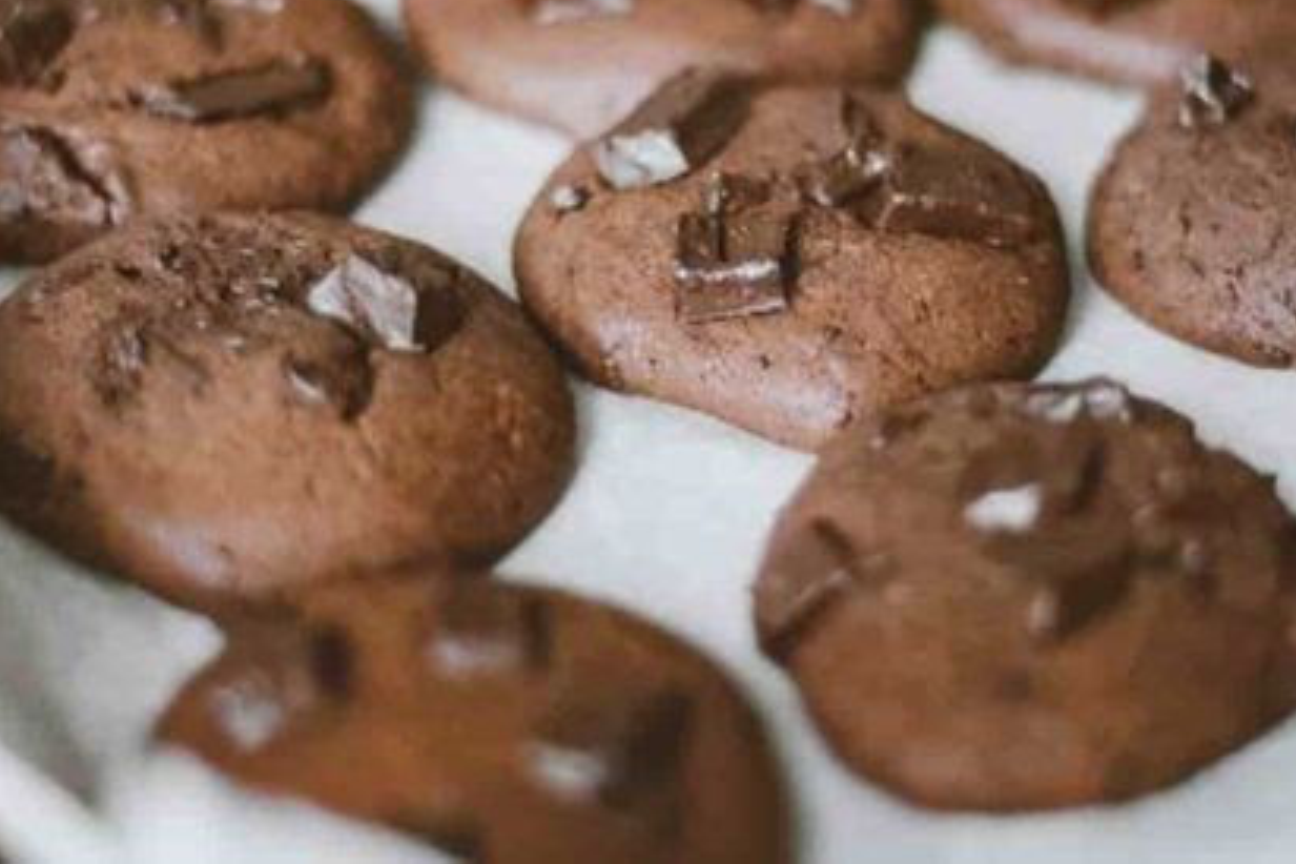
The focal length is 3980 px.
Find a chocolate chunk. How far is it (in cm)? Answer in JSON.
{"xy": [241, 93], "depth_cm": 47.5}
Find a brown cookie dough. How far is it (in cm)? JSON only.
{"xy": [263, 411], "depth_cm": 43.1}
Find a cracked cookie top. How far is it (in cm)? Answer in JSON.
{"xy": [118, 99], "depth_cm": 47.4}
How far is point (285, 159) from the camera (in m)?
0.474
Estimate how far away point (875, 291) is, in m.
0.454
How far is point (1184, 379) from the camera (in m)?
0.458
